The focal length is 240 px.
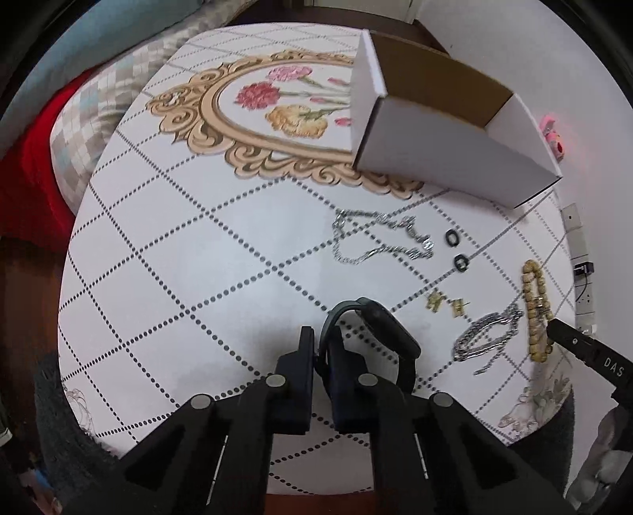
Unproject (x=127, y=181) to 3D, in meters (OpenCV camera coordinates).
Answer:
(-0.165, -0.076, 0.152)

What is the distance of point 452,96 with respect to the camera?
0.178 metres

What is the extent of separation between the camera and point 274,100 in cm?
18.2

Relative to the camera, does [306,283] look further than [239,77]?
No

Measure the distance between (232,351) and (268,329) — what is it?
27 mm

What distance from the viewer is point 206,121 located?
0.171 metres

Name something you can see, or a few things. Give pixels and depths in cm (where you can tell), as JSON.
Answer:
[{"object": "round table", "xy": [178, 258], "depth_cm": 14.4}, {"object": "open white cardboard box", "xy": [447, 135], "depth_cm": 11.9}, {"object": "thick silver chain bracelet", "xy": [487, 335]}, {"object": "black smartwatch", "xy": [390, 331], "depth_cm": 11.6}, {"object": "thin silver chain", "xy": [376, 240]}]

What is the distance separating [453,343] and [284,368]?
4.93 inches

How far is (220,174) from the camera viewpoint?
0.160 metres

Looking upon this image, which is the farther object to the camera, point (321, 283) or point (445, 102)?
point (445, 102)

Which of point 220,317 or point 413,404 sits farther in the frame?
point 220,317

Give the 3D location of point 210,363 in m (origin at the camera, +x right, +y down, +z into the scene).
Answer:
(-0.067, 0.058, 0.132)

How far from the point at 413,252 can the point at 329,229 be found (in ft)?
0.200

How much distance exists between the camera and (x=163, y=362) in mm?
127

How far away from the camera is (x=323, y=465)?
122 millimetres

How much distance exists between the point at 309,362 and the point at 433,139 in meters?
0.146

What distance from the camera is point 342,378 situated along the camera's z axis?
0.284 feet

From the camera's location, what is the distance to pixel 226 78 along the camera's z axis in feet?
0.616
